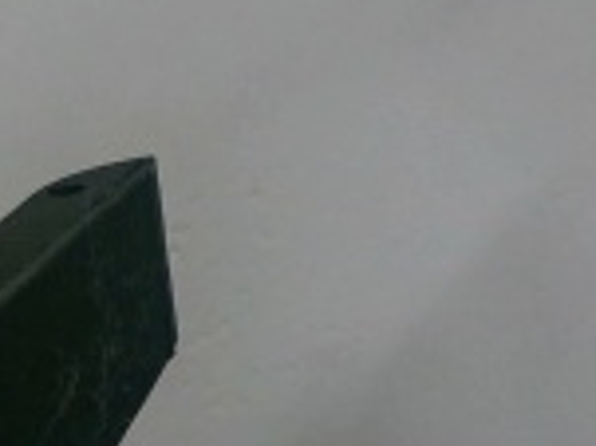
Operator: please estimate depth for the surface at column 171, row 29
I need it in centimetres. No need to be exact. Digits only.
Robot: 20
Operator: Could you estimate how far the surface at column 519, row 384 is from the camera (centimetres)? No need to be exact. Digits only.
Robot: 15
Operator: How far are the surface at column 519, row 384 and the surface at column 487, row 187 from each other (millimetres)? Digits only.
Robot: 43
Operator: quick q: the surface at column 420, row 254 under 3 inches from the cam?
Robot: No.
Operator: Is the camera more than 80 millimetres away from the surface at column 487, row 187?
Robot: Yes.
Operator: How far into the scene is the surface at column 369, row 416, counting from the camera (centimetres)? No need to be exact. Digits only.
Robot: 15
